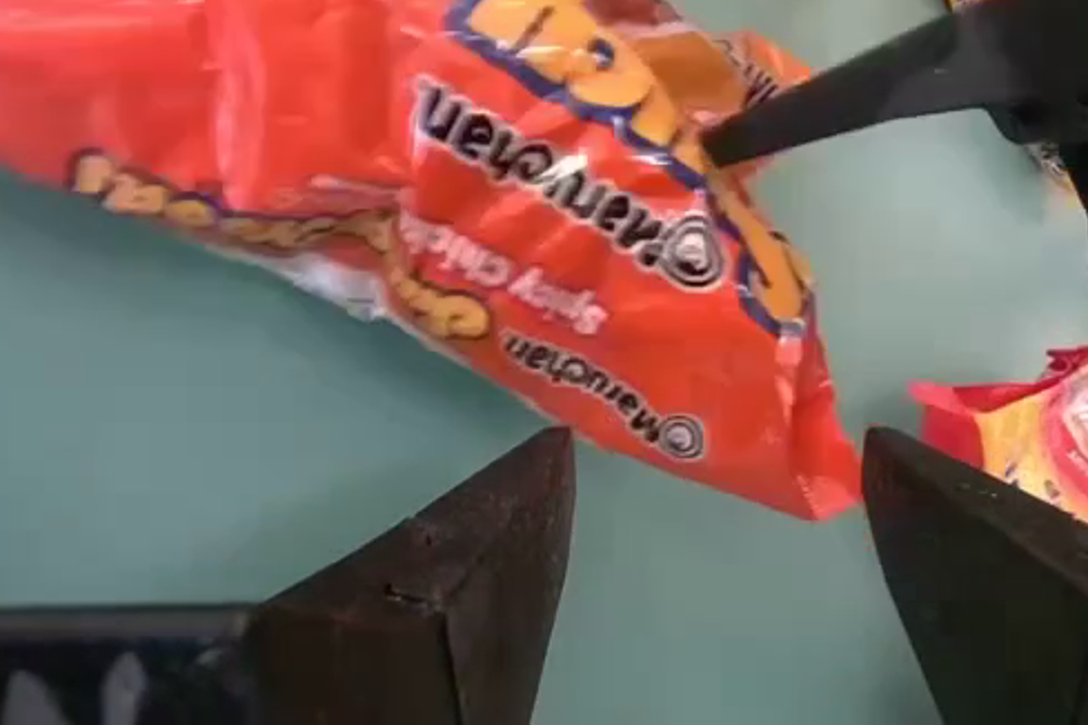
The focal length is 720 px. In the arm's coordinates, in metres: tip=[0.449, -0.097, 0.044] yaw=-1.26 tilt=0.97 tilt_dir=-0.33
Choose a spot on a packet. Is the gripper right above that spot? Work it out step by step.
Packet: at (815, 490)
Going straight down, the gripper lands at: (722, 458)
Offset right in the image ≈ 0.017 m
Offset up in the image ≈ -0.003 m
Image right, in the arm's axes = (cos(yaw), sin(yaw)) = (cos(-1.26), sin(-1.26)) = (0.306, -0.952)
Image up, in the arm's axes = (-sin(yaw), cos(yaw)) = (0.952, 0.306)
Move = offset right × image right + offset up × image up = 0.017 × (0.306, -0.952) + (-0.003) × (0.952, 0.306) = (0.002, -0.017) m
New position = tip + move = (0.449, -0.097) + (0.002, -0.017) = (0.451, -0.114) m
Length of the move = √(0.002² + (-0.017)²) = 0.017 m
Lined up (within 0.02 m)? 0.017 < 0.02, so yes
